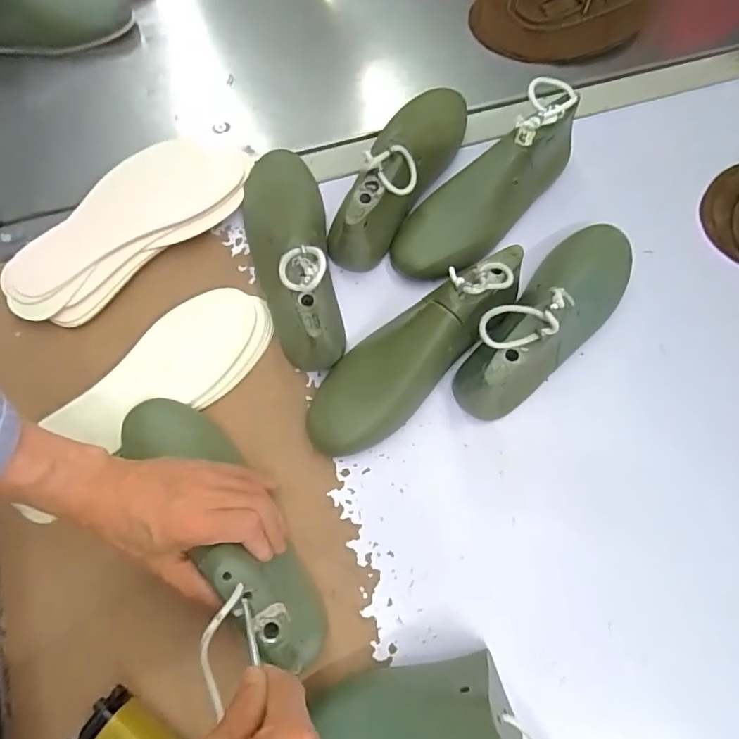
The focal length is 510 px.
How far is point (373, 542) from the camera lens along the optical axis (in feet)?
1.438

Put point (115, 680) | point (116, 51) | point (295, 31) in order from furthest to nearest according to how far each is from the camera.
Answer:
point (295, 31) → point (116, 51) → point (115, 680)

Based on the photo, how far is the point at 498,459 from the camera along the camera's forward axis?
0.463m

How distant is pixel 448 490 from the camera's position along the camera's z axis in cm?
45.5

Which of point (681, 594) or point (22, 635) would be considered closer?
point (22, 635)

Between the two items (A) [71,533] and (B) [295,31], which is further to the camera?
(B) [295,31]

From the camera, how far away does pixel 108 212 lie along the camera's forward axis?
1.806 feet

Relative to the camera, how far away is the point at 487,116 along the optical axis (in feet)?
1.928

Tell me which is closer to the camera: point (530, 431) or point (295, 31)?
point (530, 431)

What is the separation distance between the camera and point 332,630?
0.413m

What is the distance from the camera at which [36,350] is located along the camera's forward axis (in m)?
0.492

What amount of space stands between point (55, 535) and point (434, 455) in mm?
332

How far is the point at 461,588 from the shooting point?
1.398 feet

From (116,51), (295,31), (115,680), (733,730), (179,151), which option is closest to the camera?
(115,680)

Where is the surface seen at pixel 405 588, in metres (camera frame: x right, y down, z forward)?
(0.031, 0.184, 0.428)

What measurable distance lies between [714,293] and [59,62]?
801mm

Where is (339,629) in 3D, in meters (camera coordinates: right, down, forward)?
(-0.024, 0.212, 0.414)

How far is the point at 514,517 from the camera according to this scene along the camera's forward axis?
0.448 m

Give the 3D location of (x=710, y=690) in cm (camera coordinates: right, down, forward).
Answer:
(29.7, 28.0, 44.2)

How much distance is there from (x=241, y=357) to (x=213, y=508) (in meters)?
0.173

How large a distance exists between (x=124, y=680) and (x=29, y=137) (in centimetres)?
62.3

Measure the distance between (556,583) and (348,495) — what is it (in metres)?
0.196

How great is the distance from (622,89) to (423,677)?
64.7 centimetres
